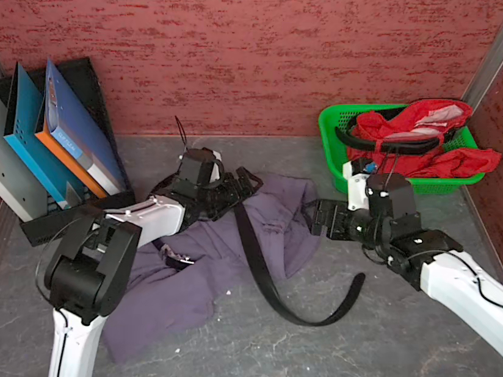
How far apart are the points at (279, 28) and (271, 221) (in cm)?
43.7
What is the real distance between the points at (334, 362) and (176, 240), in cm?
40.5
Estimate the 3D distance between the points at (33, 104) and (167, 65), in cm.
33.9
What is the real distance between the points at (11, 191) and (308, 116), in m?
0.762
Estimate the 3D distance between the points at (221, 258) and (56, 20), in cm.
64.7
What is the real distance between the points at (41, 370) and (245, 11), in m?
0.843
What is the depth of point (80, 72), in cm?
103.3
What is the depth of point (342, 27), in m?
1.003
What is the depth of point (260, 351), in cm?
86.7
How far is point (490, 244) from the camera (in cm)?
107.8
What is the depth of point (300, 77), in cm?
111.6
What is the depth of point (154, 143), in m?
1.221
